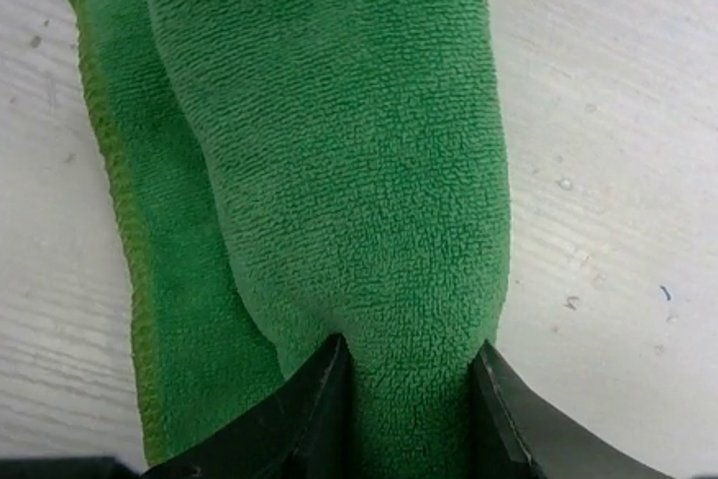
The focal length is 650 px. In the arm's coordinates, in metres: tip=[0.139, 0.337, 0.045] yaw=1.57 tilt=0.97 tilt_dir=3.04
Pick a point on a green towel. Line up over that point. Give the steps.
Green towel: pixel (289, 63)
Where the gripper would land: (410, 355)
Error right in the picture ≈ -0.027 m
Error up in the picture ≈ 0.056 m
Picture right, in the arm's axes = (cos(yaw), sin(yaw)) = (cos(1.57), sin(1.57)) = (0.001, 1.000)
Picture up, in the arm's axes = (-sin(yaw), cos(yaw)) = (-1.000, 0.001)
Move = error right · picture right + error up · picture up = -0.027 · (0.001, 1.000) + 0.056 · (-1.000, 0.001) = (-0.056, -0.027) m
Target = tip + move = (0.139, 0.337) + (-0.056, -0.027) = (0.083, 0.310) m
Distance to move = √((-0.056)² + (-0.027)²) = 0.062 m
Already lined up (within 0.02 m)? 0.062 ≥ 0.02, so no
